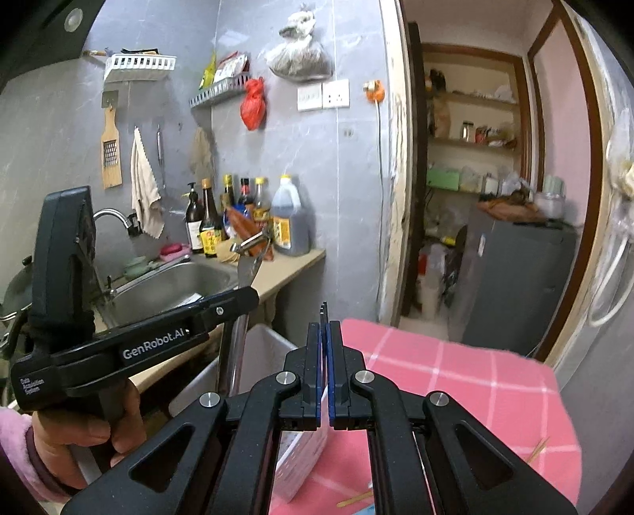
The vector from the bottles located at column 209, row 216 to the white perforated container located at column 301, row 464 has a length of 75 centimetres.
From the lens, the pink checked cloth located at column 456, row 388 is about 28 centimetres away.
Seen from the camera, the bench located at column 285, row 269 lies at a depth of 68 centimetres.
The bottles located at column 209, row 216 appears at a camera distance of 74 centimetres.
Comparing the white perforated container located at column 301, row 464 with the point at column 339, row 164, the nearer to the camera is the white perforated container located at column 301, row 464.
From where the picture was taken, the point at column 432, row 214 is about 179 centimetres away.
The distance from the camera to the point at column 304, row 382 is 8 centimetres.
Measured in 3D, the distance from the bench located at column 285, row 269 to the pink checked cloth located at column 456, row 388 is 52 centimetres.
